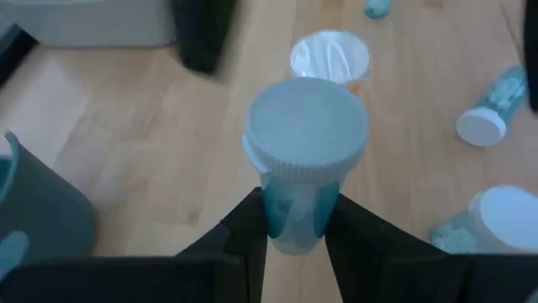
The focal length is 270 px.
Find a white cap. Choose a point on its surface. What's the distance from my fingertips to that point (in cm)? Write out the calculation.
Where the fingertips would meet: pixel (296, 202), depth: about 11.0 cm
White cap: pixel (481, 126), depth: about 17.5 cm
Ahead = object depth - fingertip depth = 17.5 - 11.0 = 6.5 cm
Right of the fingertips: about 12.6 cm
Down from the fingertips: about -3.7 cm
Straight-line distance = sqrt(ahead^2 + right^2 + down^2) = sqrt(6.5^2 + 12.6^2 + (-3.7)^2) = 14.7 cm
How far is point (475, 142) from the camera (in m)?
0.185
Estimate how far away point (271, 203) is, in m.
0.078
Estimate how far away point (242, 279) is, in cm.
5.8
